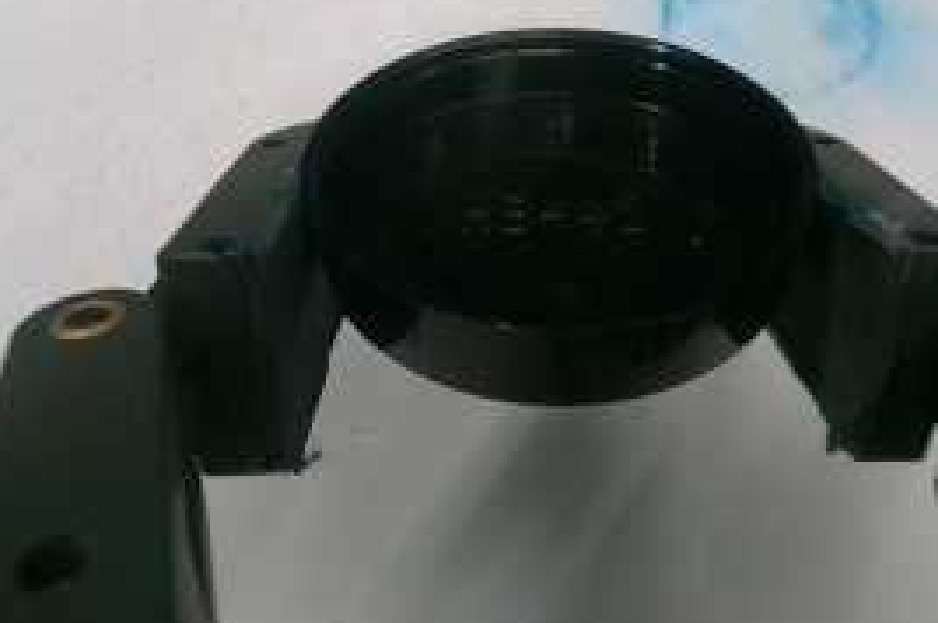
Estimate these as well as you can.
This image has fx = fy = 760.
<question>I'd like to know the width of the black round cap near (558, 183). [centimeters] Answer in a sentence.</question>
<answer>The black round cap near (558, 183) has a width of 5.8 centimeters.</answer>
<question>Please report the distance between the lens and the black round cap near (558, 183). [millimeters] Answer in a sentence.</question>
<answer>The z-distance from the camera to the black round cap near (558, 183) is 105 millimeters.</answer>
